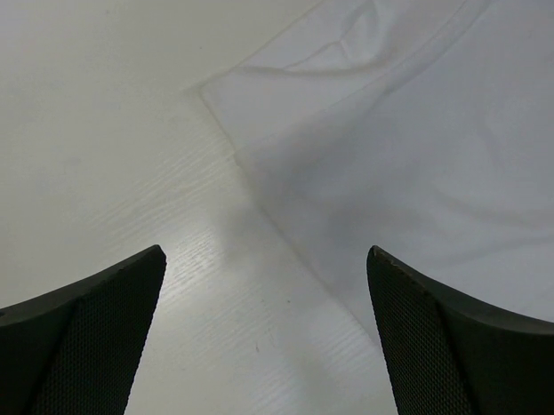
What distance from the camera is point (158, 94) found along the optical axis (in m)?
0.300

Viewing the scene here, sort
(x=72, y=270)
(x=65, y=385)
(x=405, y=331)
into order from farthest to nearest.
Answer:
1. (x=72, y=270)
2. (x=405, y=331)
3. (x=65, y=385)

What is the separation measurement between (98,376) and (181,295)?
214 millimetres

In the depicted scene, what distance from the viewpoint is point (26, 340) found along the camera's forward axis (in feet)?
0.221

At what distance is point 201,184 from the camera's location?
11.85 inches

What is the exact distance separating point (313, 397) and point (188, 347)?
0.119 m

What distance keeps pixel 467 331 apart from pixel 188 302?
267mm

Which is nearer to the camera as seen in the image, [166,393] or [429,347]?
[429,347]

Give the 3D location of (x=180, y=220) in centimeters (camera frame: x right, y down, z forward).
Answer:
(-8.3, 1.2, 30.1)

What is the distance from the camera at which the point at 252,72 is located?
0.301m

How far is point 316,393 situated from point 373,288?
218 millimetres

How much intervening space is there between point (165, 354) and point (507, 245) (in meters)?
0.317

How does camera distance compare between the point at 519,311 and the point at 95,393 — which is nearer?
the point at 95,393

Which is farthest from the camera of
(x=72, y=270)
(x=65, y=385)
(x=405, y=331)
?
(x=72, y=270)

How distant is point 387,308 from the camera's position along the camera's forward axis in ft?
0.387

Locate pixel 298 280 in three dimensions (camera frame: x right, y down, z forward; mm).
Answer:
(19, 64, 305)

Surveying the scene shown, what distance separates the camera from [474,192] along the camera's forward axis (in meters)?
0.306

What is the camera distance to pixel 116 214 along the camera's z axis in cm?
30.0

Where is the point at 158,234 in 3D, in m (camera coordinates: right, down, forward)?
(-0.102, 0.023, 0.301)

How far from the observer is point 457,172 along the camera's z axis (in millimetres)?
305

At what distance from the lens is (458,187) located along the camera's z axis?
12.02 inches

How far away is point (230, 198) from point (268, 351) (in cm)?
13.8
